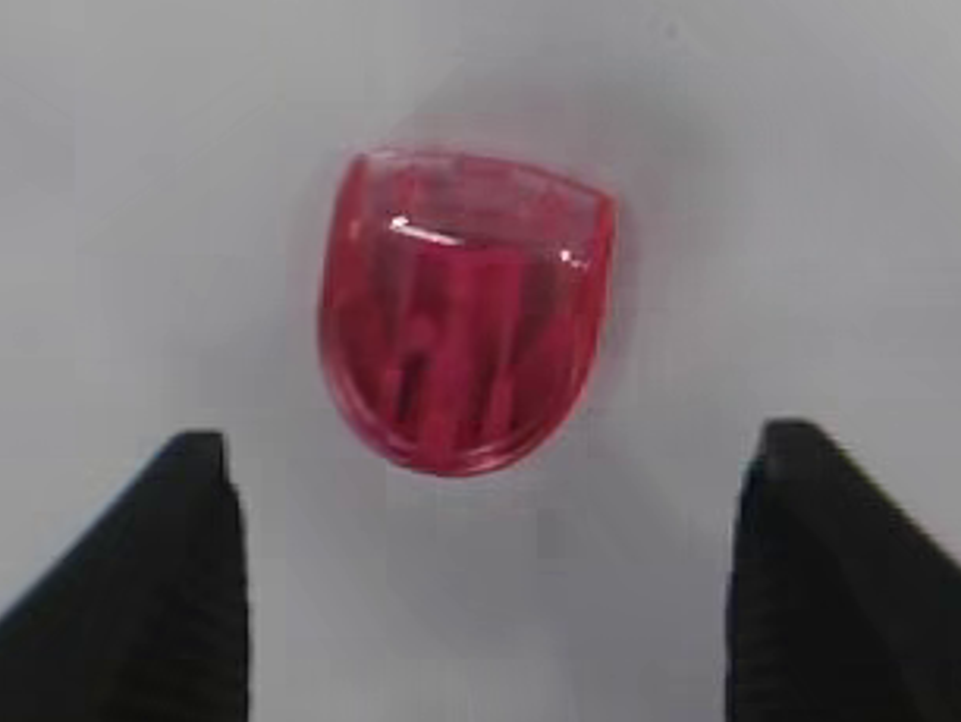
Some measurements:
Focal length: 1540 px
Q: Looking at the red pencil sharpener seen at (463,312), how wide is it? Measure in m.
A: Roughly 0.037 meters.
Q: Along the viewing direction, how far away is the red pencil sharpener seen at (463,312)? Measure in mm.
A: Roughly 198 millimeters from the viewpoint.
